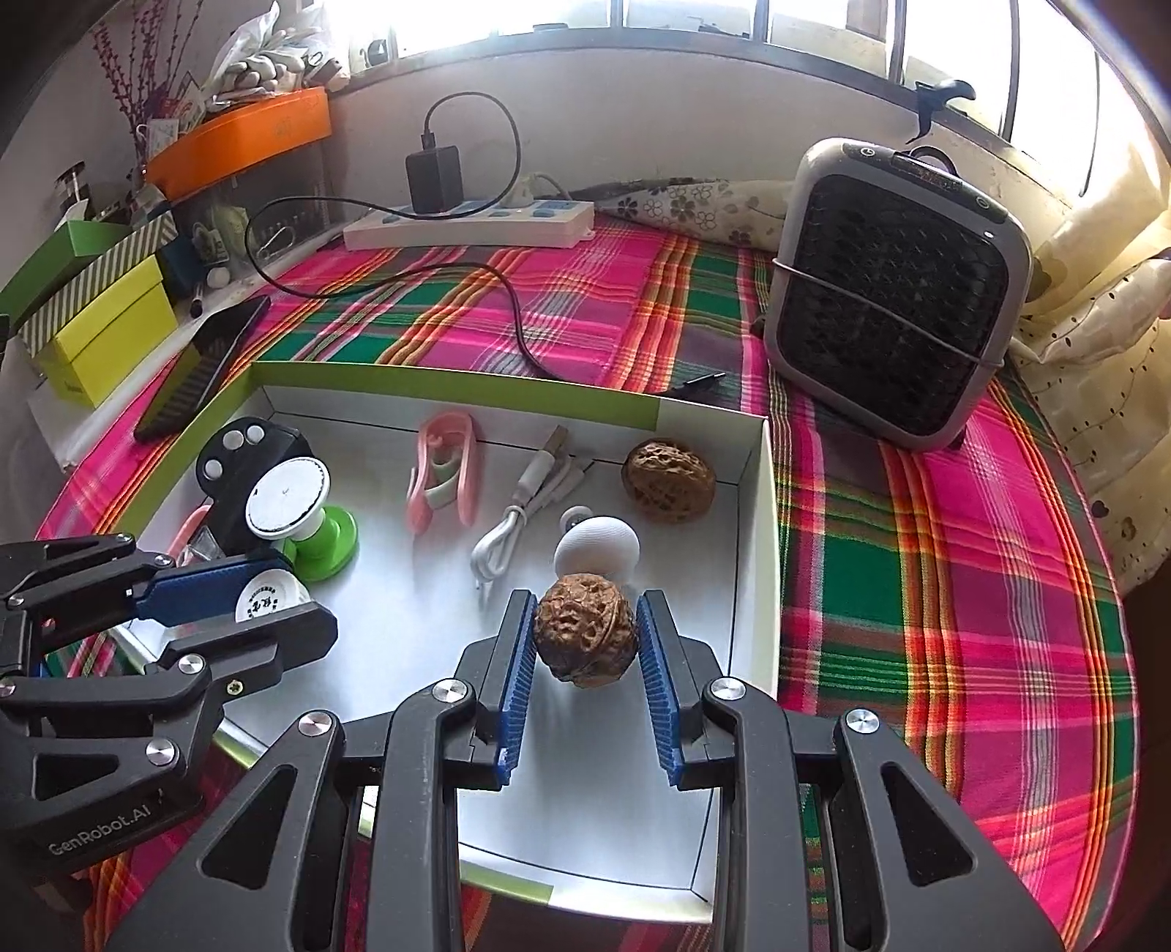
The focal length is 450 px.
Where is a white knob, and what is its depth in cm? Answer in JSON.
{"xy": [597, 546], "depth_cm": 12.6}
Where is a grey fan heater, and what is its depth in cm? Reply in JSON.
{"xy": [893, 294], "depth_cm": 14.1}
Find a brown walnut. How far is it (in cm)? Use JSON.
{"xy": [584, 639], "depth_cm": 10.1}
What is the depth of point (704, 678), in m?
0.083
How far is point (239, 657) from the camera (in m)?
0.084
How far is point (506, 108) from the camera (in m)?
0.346
